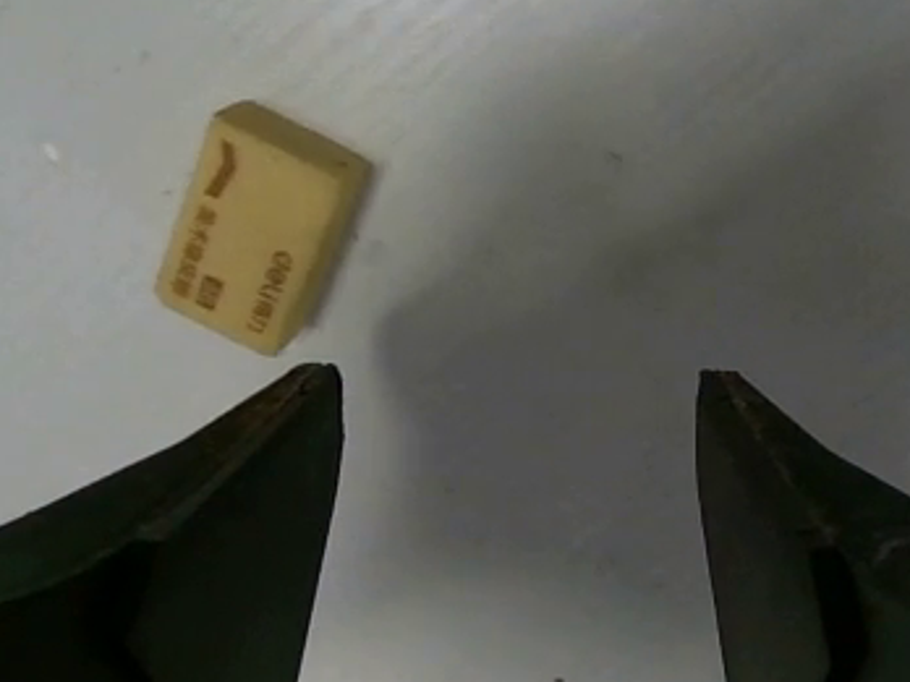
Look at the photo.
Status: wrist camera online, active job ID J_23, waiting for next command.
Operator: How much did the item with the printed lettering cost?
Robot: I can't tell its price from the photo.
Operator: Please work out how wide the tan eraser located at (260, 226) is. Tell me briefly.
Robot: Close to 23 mm.
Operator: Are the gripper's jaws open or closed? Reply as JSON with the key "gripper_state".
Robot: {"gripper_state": "open"}
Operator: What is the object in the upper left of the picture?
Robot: It is a tan, block-shaped eraser with printing on it.
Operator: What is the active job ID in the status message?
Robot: The active job ID is J_23.
